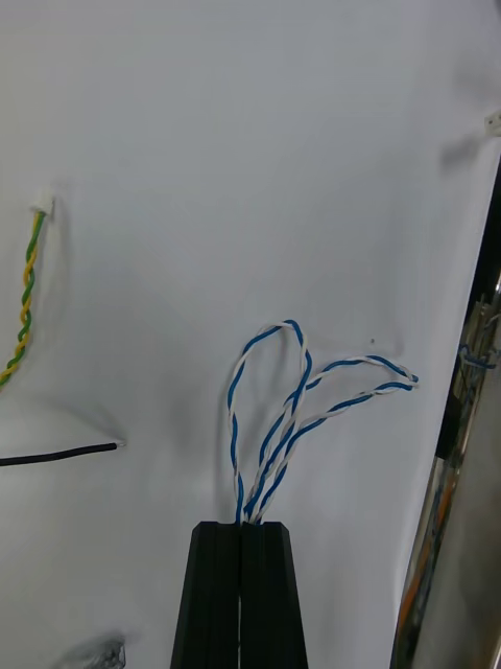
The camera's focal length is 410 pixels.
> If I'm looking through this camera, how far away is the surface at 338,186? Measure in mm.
About 101 mm.
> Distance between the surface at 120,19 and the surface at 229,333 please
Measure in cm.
7.6 cm
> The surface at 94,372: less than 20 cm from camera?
Yes.
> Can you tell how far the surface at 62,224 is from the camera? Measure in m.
I'd say 0.101 m.
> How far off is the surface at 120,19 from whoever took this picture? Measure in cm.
The depth is 9.0 cm.
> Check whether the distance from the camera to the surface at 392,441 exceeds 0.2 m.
No.
